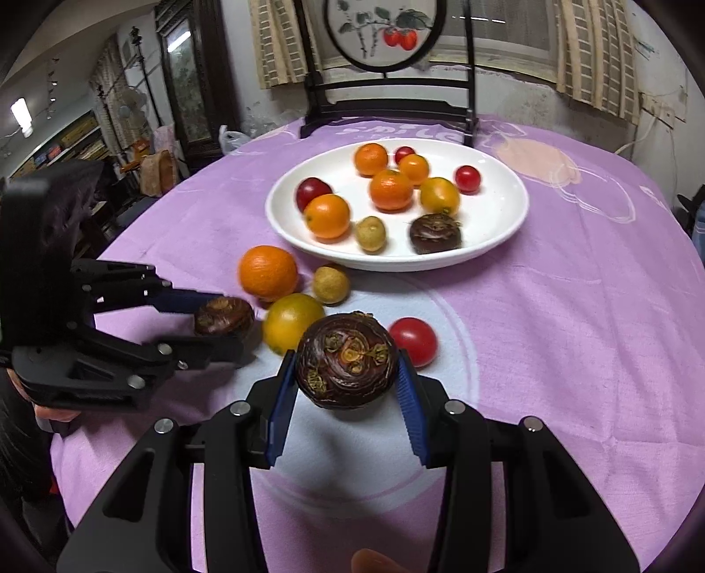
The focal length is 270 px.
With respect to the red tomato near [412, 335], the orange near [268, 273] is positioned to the left in the frame.
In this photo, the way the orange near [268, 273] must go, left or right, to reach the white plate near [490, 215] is right.
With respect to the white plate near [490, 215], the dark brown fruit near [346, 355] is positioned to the left in the frame.
